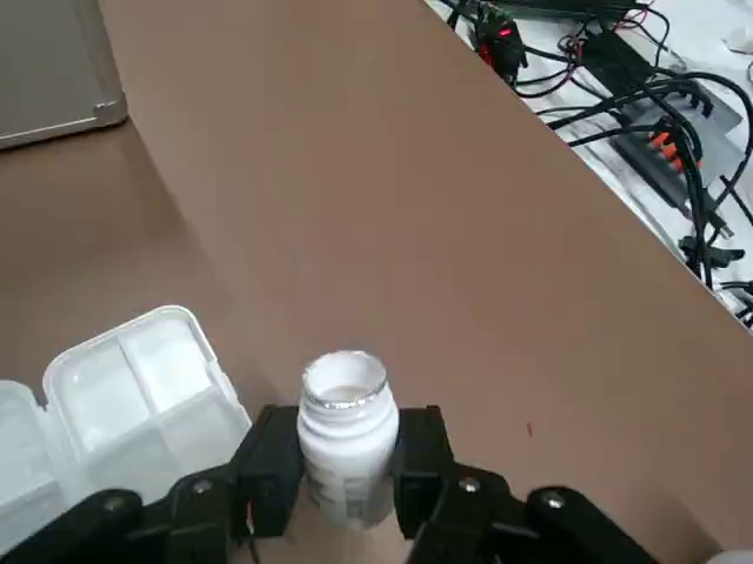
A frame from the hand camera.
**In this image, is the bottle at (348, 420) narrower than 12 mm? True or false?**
false

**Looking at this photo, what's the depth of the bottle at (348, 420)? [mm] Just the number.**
116

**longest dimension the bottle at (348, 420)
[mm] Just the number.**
52

